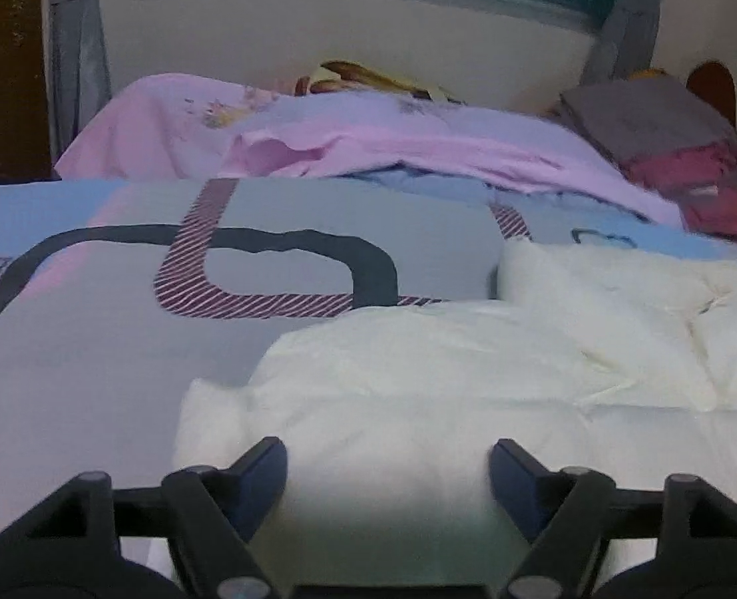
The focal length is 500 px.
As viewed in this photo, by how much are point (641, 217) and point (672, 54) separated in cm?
144.3

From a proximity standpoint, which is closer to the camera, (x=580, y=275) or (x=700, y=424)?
(x=700, y=424)

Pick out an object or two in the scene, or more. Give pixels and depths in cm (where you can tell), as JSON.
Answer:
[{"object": "cream padded garment", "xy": [536, 399]}, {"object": "pink sheet", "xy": [403, 145], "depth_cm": 51.7}, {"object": "patterned bedspread", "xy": [69, 345], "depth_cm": 21.9}]

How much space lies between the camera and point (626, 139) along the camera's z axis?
1.17 metres

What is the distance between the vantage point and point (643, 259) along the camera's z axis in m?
0.28

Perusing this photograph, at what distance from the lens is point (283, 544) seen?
0.435ft

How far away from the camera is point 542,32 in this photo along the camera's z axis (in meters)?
1.43

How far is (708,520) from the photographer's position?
72 mm

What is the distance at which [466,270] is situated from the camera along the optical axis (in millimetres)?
315

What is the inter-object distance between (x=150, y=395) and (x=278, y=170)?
0.31 metres

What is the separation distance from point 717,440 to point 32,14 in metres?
1.84

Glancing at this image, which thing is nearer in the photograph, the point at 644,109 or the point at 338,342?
the point at 338,342

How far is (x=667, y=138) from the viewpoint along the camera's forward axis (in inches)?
43.54

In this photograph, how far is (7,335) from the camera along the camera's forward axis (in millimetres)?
216

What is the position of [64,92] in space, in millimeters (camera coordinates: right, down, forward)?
(-942, -651, 1228)

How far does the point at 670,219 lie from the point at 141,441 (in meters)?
0.64

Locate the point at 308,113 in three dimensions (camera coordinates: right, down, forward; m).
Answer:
(-0.074, -0.226, 0.569)

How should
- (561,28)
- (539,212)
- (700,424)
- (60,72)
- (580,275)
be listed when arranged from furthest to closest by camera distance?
(561,28) > (60,72) > (539,212) > (580,275) > (700,424)
